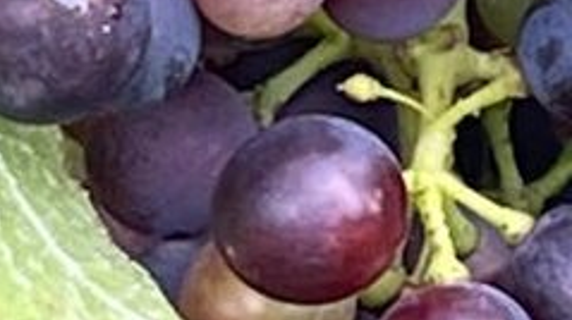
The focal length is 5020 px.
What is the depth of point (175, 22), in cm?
40.1
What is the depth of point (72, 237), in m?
0.408
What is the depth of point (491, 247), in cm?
41.4
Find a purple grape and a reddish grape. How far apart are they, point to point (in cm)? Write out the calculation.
Purple grape: pixel (44, 15), depth: about 38.3 cm
Reddish grape: pixel (329, 220), depth: about 39.5 cm
Difference in the image plane: about 2.8 cm
Depth difference = 39.5 - 38.3 = 1.2 cm
Straight-line distance = sqrt(difference in the image plane^2 + depth difference^2) = sqrt(2.8^2 + 1.2^2) = 3.0 cm
